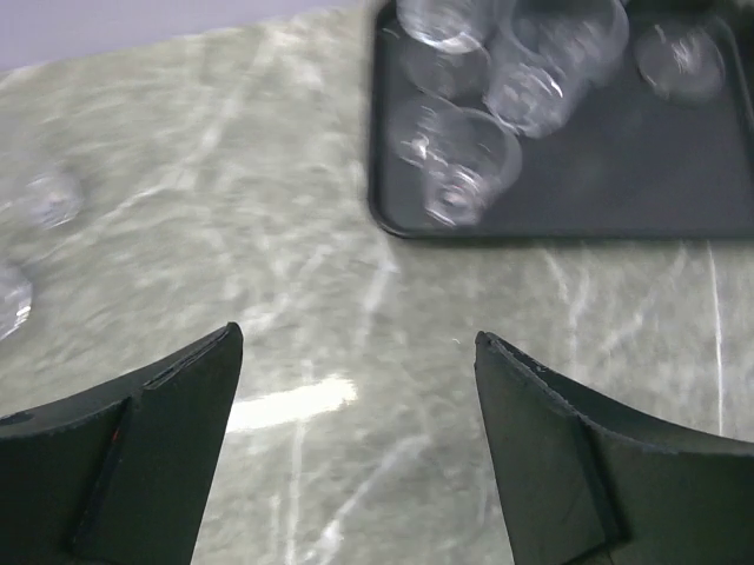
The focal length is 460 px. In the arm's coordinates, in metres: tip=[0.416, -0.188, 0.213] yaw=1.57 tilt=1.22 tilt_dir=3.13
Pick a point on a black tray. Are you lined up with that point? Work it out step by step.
Black tray: pixel (640, 167)
Spot straight below the gripper: (363, 399)
Gap right in the image ~ 0.225 m
Gap up in the image ~ 0.186 m
Image right, in the arm's axes = (cos(yaw), sin(yaw)) = (cos(1.57), sin(1.57)) = (0.001, 1.000)
Image up, in the arm's axes = (-sin(yaw), cos(yaw)) = (-1.000, 0.001)
Move = gap right * image right + gap up * image up = 0.225 * (0.001, 1.000) + 0.186 * (-1.000, 0.001) = (-0.186, 0.225) m
Goal = tip + move = (0.416, -0.188) + (-0.186, 0.225) = (0.230, 0.037) m
Distance to move = sqrt((-0.186)**2 + 0.225**2) = 0.292 m
Lined up (within 0.02 m)? 0.292 >= 0.02, so no
